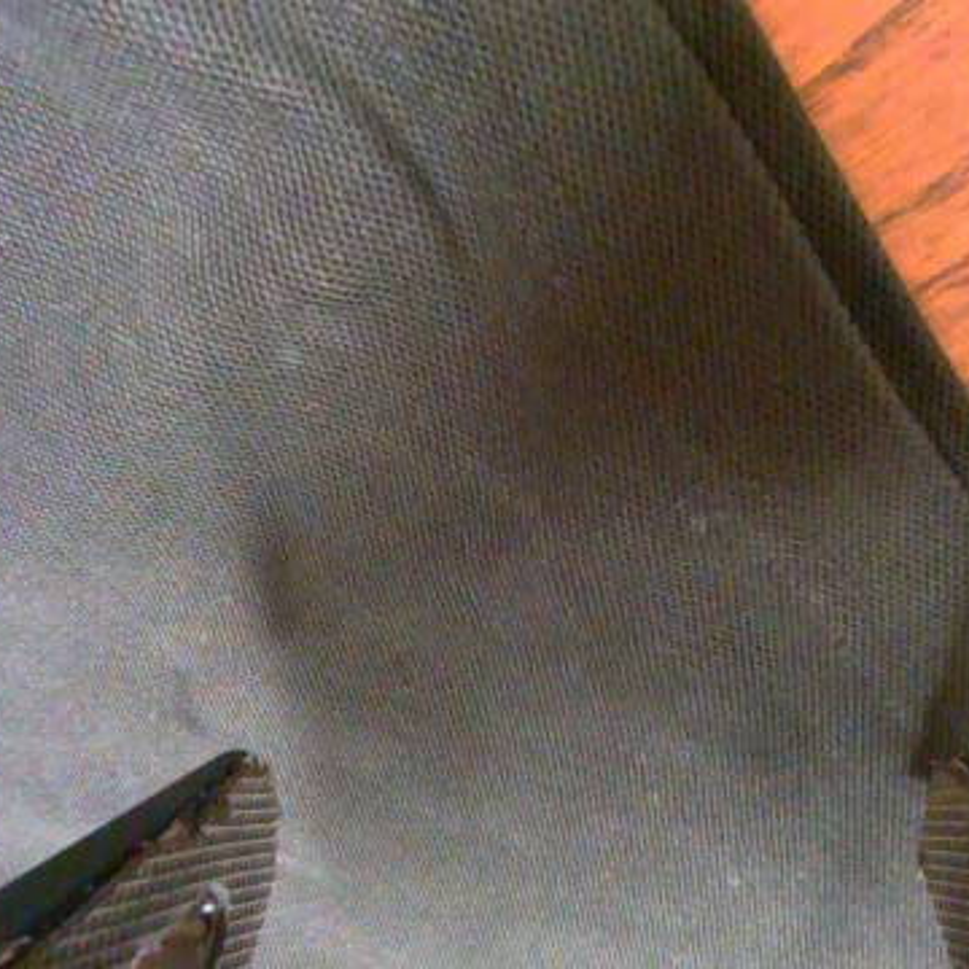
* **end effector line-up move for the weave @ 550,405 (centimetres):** 0 to the left, then 4 up
